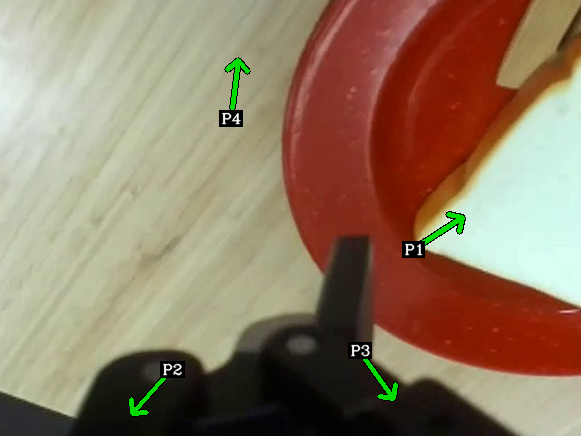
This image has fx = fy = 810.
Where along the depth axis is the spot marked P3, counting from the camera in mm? ~98 millimeters
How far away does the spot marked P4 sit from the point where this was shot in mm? ~318 millimeters
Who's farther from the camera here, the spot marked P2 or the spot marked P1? the spot marked P1
